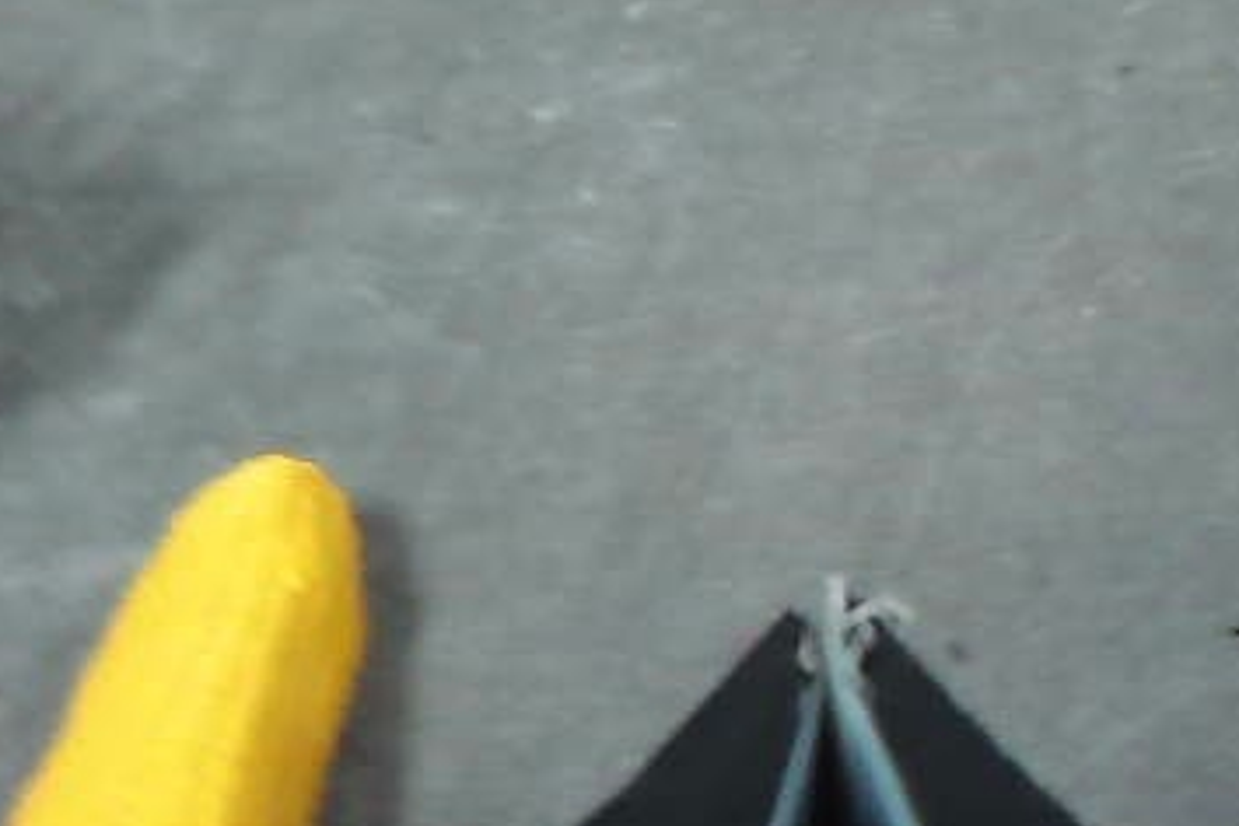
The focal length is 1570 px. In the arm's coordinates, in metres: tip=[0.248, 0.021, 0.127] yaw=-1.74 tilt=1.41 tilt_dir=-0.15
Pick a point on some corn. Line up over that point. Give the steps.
Corn: pixel (204, 715)
Going straight down, the gripper lands: below the picture
Offset right in the picture ≈ -0.115 m
Offset up in the picture ≈ 0.090 m
Picture right, in the arm's axes = (cos(yaw), sin(yaw)) = (cos(-1.74), sin(-1.74)) = (-0.168, -0.986)
Picture up, in the arm's axes = (-sin(yaw), cos(yaw)) = (0.986, -0.168)
Move = offset right · picture right + offset up · picture up = -0.115 · (-0.168, -0.986) + 0.090 · (0.986, -0.168) = (0.108, 0.098) m
Target = tip + move = (0.248, 0.021) + (0.108, 0.098) = (0.356, 0.119) m
Length of the move = √(0.108² + 0.098²) = 0.146 m
Lined up before the move (within 0.02 m)? 0.146 ≥ 0.02, so no
